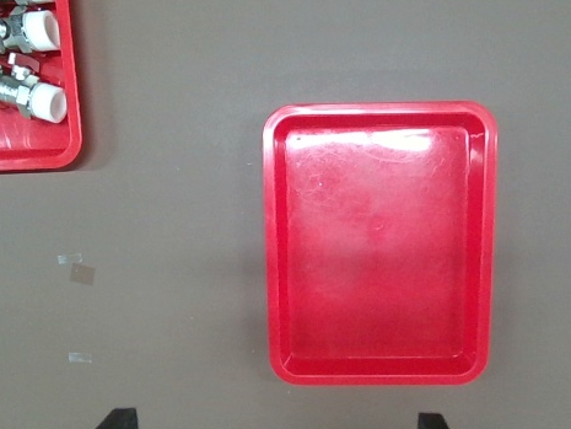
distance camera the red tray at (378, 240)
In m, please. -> Looks like 0.570 meters.
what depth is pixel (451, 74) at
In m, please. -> Roughly 0.549 meters.
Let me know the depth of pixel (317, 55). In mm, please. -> Pixel (317, 55) sits about 563 millimeters away.
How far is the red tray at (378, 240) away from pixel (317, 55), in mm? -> About 227 millimeters, straight-line.
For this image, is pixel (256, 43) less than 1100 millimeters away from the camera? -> Yes
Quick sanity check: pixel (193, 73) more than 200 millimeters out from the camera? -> Yes
